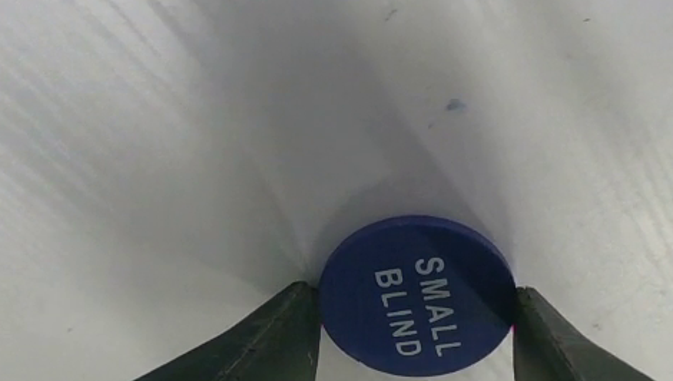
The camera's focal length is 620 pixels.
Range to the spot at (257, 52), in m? Around 0.126 meters.
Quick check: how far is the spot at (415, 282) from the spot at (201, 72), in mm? Somewhere around 63 millimeters.
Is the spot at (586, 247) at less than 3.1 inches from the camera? no
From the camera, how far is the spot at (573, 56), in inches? Roughly 4.9 inches from the viewpoint.
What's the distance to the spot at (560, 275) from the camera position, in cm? Roughly 14.9 centimeters.
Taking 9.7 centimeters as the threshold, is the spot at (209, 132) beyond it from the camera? yes
